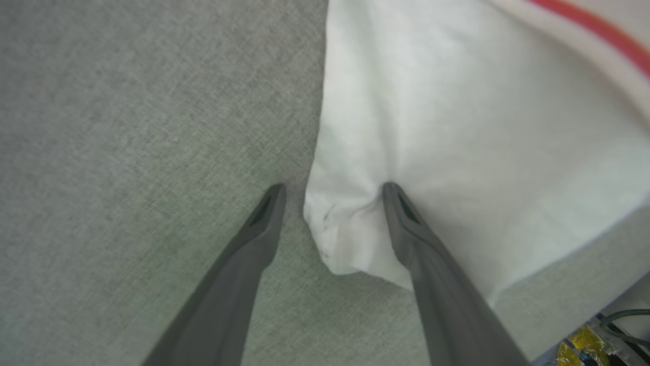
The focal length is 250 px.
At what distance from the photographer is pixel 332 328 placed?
0.107 m

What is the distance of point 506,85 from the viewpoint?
86 mm

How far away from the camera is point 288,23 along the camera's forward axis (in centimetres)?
6.9

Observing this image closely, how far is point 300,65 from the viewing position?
0.240 feet

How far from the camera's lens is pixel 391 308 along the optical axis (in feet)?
0.347

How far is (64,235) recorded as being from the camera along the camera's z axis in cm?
8.8

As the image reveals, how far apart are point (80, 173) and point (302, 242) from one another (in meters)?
0.080

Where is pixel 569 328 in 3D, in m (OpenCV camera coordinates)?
(0.132, 0.083, 0.125)

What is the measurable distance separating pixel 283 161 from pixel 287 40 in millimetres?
36

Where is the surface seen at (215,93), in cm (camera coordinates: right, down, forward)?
(-3.3, -2.4, 7.4)

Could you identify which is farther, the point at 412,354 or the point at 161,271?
the point at 412,354

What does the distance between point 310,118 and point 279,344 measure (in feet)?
0.328

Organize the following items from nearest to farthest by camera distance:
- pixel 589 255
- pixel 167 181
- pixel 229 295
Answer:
pixel 229 295 → pixel 167 181 → pixel 589 255

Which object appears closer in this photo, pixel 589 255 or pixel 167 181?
pixel 167 181

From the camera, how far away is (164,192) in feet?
0.273

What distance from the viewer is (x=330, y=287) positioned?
0.326 ft

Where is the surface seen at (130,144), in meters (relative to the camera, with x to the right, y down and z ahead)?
(-0.063, -0.010, 0.078)

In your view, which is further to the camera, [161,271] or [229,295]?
[161,271]

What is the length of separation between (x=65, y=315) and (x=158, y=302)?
46 millimetres

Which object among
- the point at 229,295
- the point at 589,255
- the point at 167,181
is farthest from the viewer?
the point at 589,255

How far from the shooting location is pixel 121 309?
0.324ft

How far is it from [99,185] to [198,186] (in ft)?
0.113

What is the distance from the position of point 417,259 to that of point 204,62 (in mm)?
85
